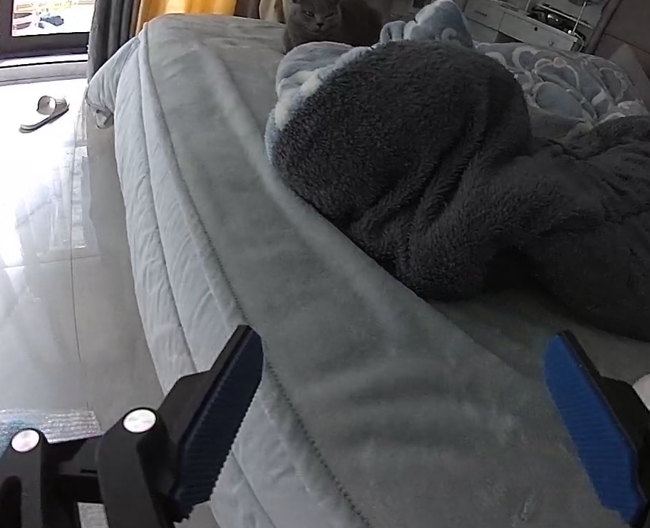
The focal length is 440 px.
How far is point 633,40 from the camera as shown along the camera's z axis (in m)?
1.48

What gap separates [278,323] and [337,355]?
0.05 metres

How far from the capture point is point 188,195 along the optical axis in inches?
15.71

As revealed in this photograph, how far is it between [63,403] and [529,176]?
0.74 m

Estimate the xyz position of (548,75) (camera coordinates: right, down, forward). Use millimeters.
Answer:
(483, -412, 809)

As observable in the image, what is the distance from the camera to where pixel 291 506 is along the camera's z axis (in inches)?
8.95

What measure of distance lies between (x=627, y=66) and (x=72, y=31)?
8.102ft

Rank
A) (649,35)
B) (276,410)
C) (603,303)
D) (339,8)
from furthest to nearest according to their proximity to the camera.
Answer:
(649,35) → (339,8) → (603,303) → (276,410)

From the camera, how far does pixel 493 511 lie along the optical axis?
197 millimetres

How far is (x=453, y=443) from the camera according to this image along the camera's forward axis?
23.1 cm

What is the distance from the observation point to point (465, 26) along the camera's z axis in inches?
24.39

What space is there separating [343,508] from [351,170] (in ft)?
0.77

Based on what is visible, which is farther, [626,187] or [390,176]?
[626,187]

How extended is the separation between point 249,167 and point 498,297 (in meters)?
0.27

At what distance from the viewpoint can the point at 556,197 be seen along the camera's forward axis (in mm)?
278

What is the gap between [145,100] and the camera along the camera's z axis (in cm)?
60.7

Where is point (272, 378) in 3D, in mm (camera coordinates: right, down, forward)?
(-33, 70, 263)

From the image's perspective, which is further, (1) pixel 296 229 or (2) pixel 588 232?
(1) pixel 296 229

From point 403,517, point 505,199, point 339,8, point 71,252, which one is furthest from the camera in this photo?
point 71,252

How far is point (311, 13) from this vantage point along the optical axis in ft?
2.37

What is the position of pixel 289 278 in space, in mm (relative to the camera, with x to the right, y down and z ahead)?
(-27, 11, 325)

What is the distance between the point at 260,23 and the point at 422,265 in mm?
955

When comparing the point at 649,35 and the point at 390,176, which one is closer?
the point at 390,176
